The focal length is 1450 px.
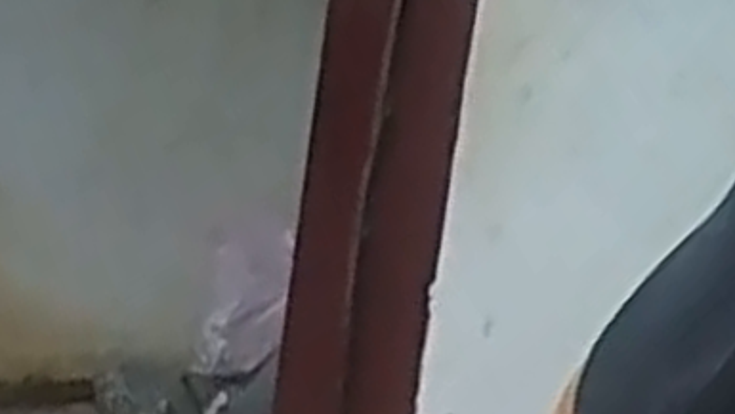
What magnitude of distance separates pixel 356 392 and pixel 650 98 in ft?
1.514

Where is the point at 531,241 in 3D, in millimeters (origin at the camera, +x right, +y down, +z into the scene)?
(181, 37, 1629)

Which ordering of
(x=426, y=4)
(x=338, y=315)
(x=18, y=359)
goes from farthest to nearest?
(x=18, y=359), (x=338, y=315), (x=426, y=4)

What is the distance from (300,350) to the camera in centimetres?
165.4

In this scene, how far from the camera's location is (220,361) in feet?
9.157

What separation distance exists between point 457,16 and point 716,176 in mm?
429

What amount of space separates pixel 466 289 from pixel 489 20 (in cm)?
30.2

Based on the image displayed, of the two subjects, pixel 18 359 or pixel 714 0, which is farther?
pixel 18 359

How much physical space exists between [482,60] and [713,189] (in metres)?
0.389

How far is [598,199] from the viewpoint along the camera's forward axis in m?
1.658

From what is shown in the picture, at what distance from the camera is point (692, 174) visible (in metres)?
1.711

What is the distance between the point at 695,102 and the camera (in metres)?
1.668

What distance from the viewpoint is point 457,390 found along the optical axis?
1.647 metres

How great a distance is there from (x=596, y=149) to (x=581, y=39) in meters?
0.152

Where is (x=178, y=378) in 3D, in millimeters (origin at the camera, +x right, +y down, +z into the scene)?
(-376, 341, 2893)

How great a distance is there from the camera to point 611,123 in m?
1.621

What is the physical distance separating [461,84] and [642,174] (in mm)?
290

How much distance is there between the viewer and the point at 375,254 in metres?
1.575

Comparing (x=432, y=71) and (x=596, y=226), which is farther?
(x=596, y=226)

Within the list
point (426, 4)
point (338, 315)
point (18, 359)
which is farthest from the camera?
point (18, 359)

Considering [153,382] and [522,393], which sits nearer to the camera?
[522,393]

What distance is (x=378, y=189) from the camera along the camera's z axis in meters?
1.547

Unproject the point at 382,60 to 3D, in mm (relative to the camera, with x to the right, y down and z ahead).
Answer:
(16, -151, 1489)
